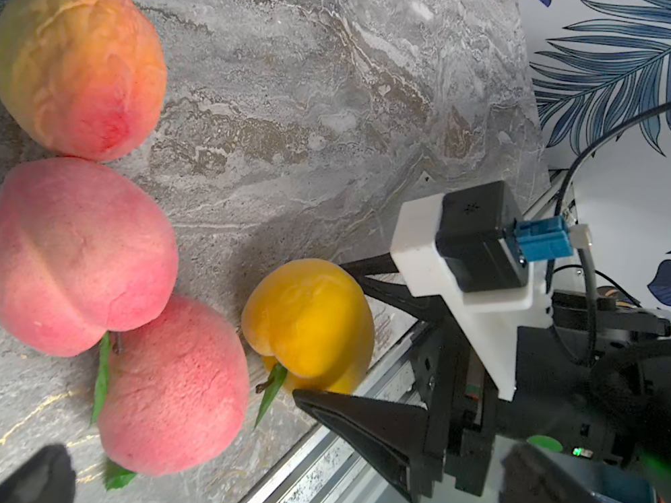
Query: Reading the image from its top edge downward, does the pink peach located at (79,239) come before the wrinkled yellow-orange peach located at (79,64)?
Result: No.
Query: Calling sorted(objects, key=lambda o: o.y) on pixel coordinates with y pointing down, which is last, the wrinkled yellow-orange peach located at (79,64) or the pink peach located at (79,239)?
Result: The pink peach.
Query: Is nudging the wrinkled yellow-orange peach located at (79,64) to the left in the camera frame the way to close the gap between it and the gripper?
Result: No.
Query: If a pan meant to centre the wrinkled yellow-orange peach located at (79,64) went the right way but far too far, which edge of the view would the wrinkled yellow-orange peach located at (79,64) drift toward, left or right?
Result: Right.
